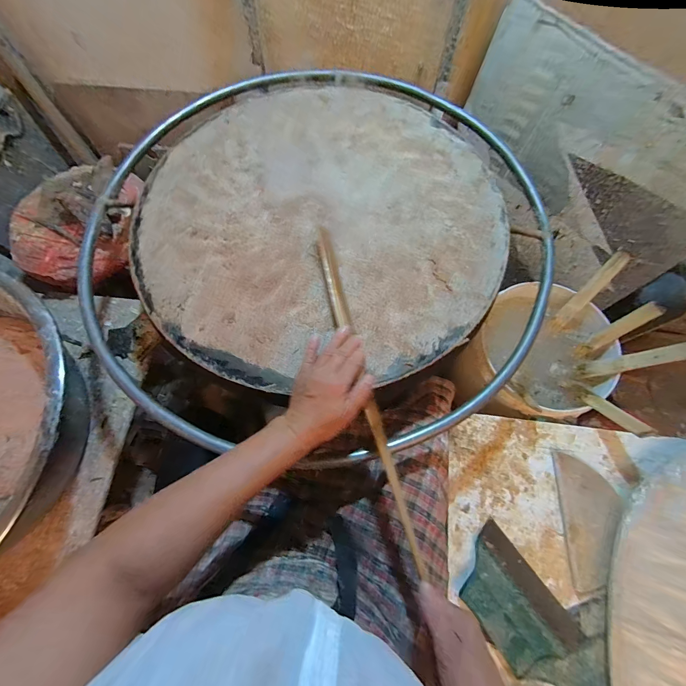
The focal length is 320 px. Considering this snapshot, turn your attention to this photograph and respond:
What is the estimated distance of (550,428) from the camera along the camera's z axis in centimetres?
62.1

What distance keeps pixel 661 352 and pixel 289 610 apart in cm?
74.5

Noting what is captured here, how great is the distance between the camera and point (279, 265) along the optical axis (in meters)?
0.520

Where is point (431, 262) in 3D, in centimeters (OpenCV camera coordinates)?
(14.4, -13.0, 51.9)

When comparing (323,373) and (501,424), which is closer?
(323,373)

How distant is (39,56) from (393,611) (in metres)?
1.432

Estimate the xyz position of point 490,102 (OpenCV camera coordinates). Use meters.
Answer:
(0.348, -0.567, 0.756)

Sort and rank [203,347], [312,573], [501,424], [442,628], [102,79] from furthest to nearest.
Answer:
[102,79]
[501,424]
[203,347]
[312,573]
[442,628]

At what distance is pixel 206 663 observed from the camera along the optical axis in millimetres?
200

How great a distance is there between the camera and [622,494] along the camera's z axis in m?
0.547

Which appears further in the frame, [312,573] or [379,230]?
[379,230]

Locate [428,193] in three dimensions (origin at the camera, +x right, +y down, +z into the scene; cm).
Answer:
(15.3, -26.7, 57.1)

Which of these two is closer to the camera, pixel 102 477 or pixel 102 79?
pixel 102 477

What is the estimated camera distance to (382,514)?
1.497 feet

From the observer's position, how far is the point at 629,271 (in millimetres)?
727

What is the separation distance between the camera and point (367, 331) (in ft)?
1.566

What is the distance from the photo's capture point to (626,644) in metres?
0.469

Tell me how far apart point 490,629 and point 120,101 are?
1.511m

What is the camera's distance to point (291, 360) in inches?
18.30

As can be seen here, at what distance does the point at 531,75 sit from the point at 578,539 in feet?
2.989

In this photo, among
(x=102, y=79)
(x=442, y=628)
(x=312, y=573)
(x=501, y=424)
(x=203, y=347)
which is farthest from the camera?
(x=102, y=79)

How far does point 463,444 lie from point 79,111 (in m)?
1.361

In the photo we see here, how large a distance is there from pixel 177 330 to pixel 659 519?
819mm
